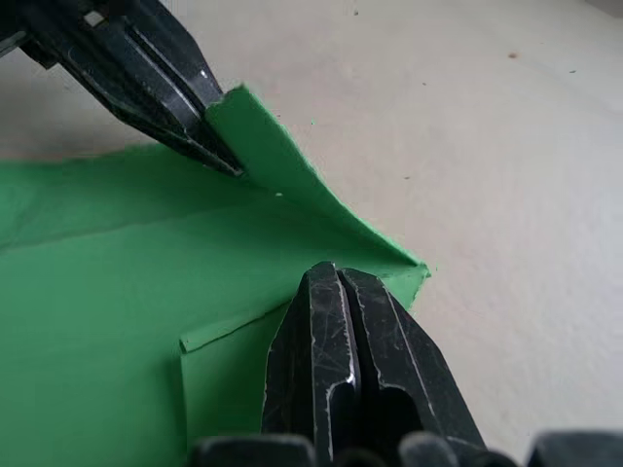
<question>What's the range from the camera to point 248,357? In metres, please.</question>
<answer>Depth: 0.094 m.</answer>
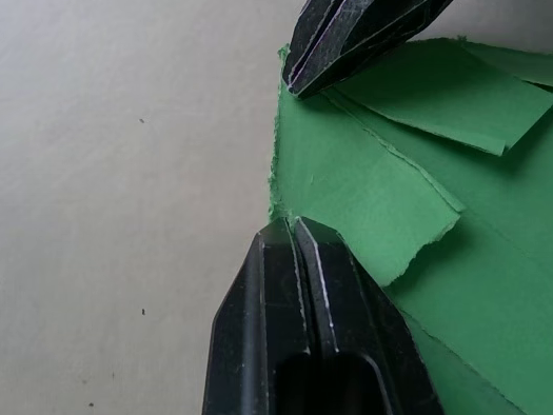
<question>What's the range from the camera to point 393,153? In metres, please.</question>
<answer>Depth: 0.110 m.</answer>
